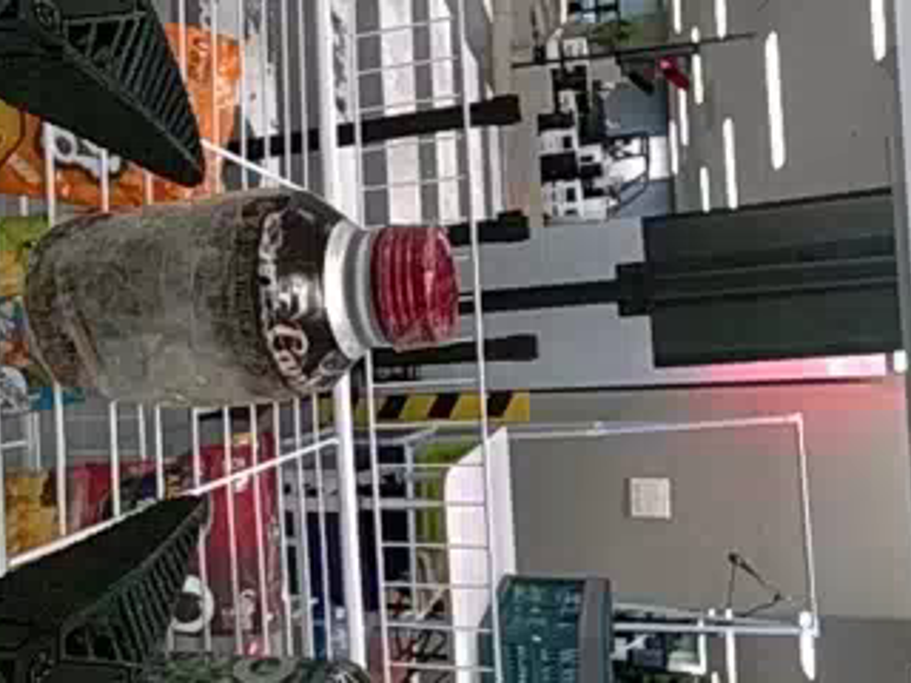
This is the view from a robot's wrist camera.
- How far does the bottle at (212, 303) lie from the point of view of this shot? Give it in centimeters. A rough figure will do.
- 17 cm
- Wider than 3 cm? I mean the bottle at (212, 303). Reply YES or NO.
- YES
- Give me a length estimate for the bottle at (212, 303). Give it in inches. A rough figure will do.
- 5 in
